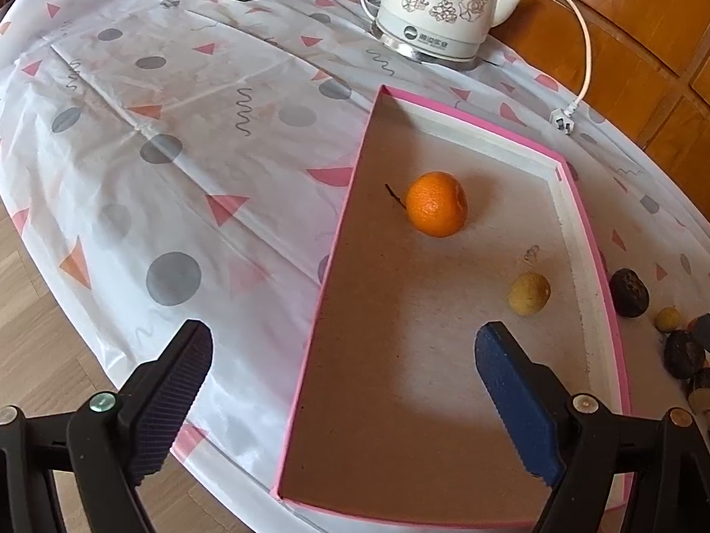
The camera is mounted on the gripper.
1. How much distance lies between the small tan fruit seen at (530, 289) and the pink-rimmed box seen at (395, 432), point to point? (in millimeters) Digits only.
116
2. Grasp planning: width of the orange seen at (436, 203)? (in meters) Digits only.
0.037
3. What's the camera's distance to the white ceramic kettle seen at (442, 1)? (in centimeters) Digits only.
37.5
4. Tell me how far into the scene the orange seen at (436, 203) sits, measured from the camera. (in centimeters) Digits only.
21.4
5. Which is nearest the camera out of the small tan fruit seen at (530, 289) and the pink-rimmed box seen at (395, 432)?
pink-rimmed box
